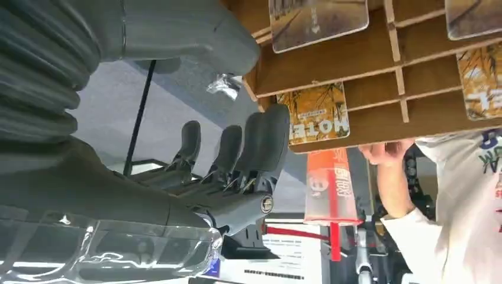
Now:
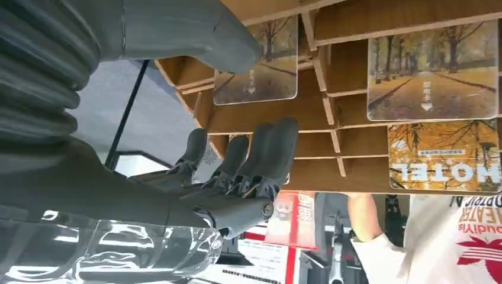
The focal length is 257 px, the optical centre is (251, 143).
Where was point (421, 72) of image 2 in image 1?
out of view
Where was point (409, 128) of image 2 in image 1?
[483, 54]
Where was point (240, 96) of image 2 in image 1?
[303, 38]
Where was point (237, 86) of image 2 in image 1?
[299, 28]
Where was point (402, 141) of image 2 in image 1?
[477, 69]
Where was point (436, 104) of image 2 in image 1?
out of view
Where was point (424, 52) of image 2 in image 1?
out of view
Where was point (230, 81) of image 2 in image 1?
[290, 25]
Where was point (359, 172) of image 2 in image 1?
[420, 116]
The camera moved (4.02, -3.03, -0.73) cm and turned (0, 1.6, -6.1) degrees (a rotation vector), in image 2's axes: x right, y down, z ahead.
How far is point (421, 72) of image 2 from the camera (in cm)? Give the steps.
Match in image 1: out of view, so can't triangulate
Depth ≈ 13.5 cm
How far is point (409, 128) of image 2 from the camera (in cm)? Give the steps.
Match in image 1: (483, 54)
Lens distortion: small
With the camera's turn undone = (483, 54) rotated by (0, -1.6, 6.1) degrees = (478, 80)
Shift in x = 478 − 409 = 69 px
Pixels from centre = 478 − 251 = 227 px
Depth = (focal length × move right − pixels from centre × move ahead) / shift = (257 × 4.02 − 227 × (-0.73)) / 69 = (1033.14 − (-165.71)) / 69 = 1198.85 / 69 = 17.4 cm
